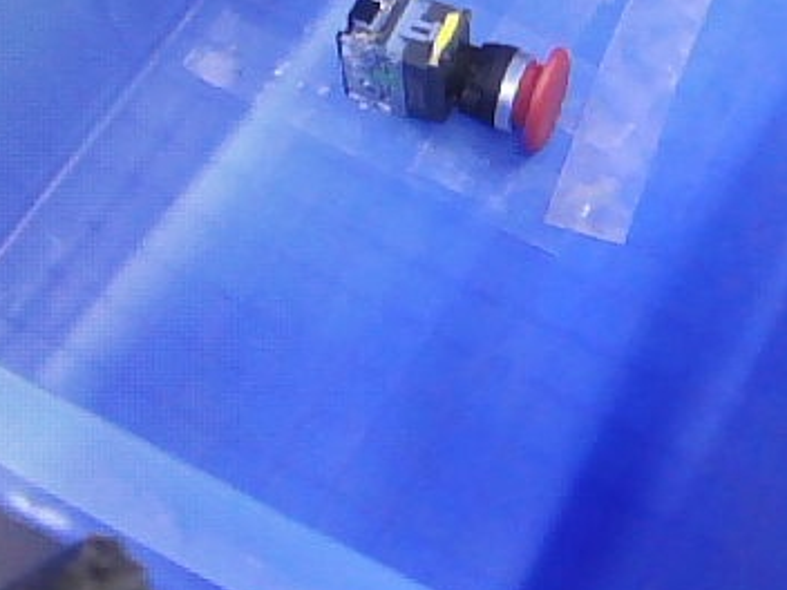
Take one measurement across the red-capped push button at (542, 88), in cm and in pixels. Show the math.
Real size: about 3.8 cm
Endpoints: (525, 151), (553, 50)
Size in pixels = sqrt((553 - 525)^2 + (151 - 50)^2) = 105 px
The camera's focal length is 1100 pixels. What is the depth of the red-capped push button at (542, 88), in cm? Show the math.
Depth = focal length * real size / size in pixels = 1100 * 3.8 / 105 = 39.8 cm
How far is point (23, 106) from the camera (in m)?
0.373
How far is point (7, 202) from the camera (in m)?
0.389
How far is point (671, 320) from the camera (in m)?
0.388
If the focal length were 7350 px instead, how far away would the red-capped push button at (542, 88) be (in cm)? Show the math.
Depth = focal length * real size / size in pixels = 7350 * 3.8 / 105 = 266.0 cm
